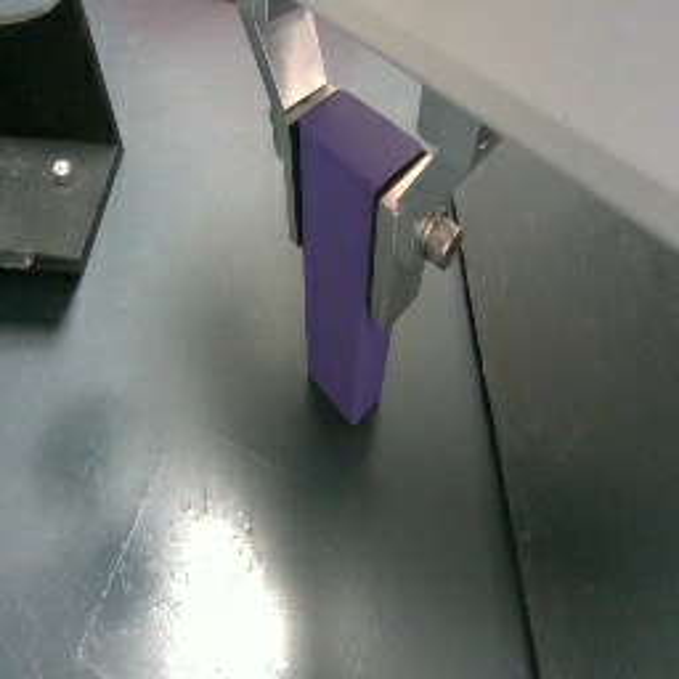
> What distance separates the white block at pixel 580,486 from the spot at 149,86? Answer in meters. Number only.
not visible
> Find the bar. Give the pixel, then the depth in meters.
356,266, 0.145 meters
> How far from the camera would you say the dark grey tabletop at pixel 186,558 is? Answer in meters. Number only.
0.160
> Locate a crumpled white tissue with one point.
can't see any crumpled white tissue
